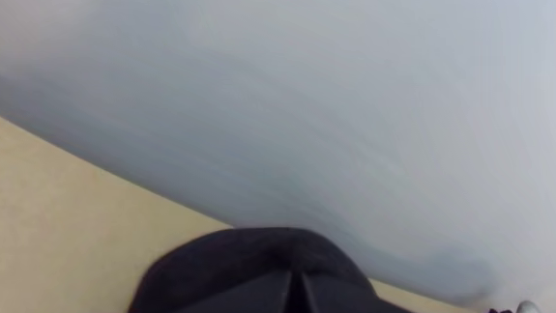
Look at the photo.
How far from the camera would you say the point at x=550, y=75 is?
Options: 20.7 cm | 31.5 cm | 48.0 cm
31.5 cm
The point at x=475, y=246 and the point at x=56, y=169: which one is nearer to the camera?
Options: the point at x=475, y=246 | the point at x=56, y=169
the point at x=56, y=169
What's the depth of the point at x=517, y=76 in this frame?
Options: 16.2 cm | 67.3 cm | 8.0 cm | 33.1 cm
33.1 cm
